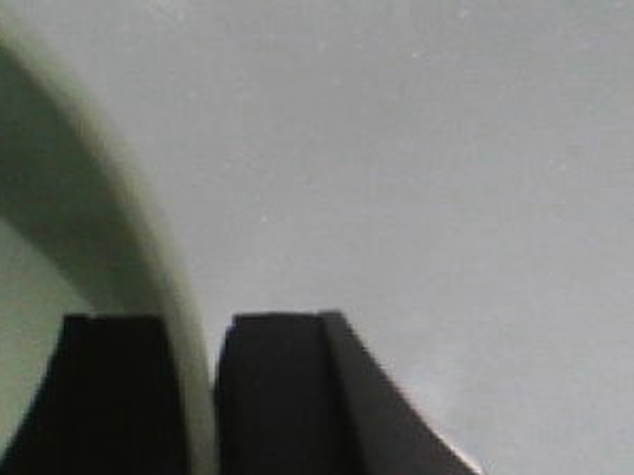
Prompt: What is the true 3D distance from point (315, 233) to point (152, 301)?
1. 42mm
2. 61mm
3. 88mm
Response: 1

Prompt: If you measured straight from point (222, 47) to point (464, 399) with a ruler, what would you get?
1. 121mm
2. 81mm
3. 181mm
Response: 2

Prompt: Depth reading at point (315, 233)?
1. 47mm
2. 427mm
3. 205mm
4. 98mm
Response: 3

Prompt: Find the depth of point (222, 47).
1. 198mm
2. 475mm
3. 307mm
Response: 1

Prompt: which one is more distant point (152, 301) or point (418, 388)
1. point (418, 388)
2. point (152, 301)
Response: 1

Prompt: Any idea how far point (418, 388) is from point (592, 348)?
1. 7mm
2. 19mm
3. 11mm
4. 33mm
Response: 4

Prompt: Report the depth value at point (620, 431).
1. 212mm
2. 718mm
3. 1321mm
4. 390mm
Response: 1

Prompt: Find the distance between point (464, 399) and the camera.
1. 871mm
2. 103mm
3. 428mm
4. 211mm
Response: 4

